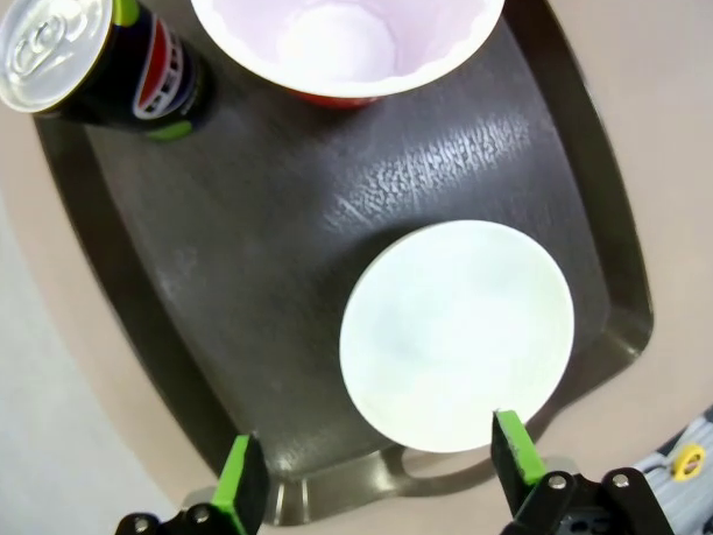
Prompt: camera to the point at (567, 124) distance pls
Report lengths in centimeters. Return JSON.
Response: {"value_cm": 21.8}

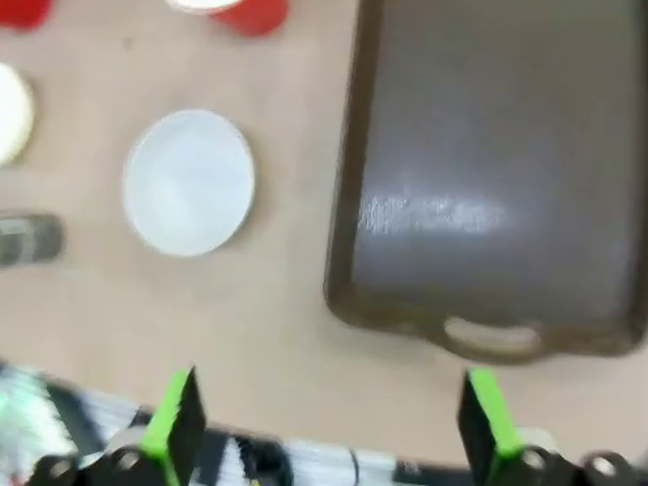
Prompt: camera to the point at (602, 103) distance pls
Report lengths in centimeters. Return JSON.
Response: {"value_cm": 35.4}

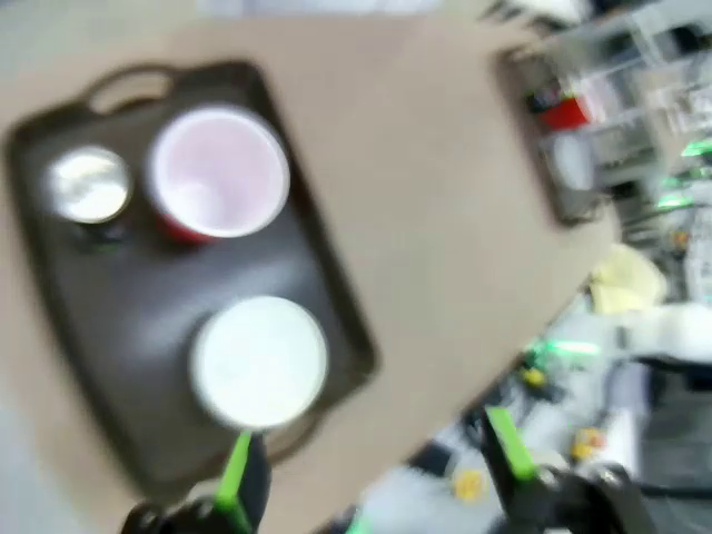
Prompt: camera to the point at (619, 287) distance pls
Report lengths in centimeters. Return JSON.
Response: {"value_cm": 155.7}

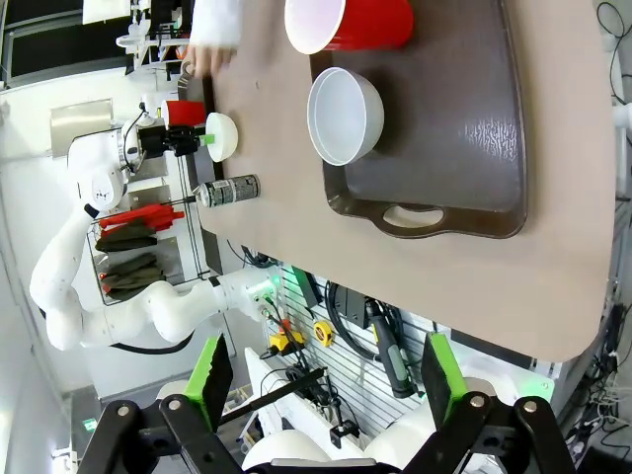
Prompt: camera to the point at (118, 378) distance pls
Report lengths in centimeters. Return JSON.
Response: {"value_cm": 383.5}

